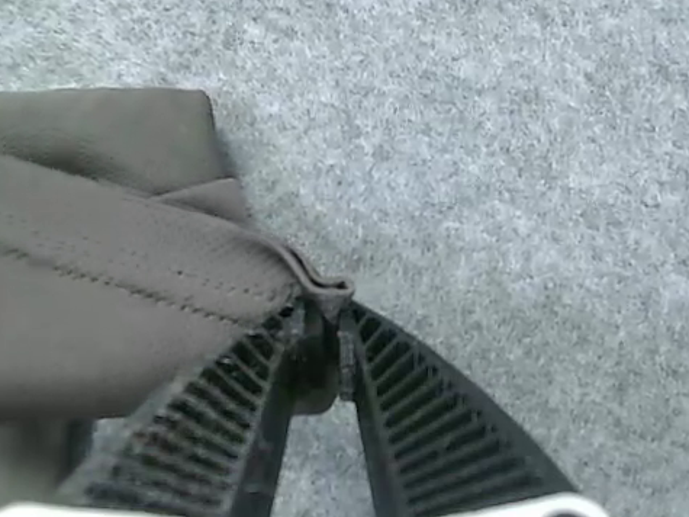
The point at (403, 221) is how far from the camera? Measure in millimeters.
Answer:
roughly 186 mm
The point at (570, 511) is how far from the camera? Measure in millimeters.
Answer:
roughly 80 mm
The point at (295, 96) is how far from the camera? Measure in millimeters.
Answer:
roughly 196 mm
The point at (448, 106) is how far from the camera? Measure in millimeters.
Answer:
roughly 194 mm
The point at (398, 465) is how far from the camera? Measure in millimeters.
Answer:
roughly 93 mm
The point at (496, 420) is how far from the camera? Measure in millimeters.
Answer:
roughly 98 mm
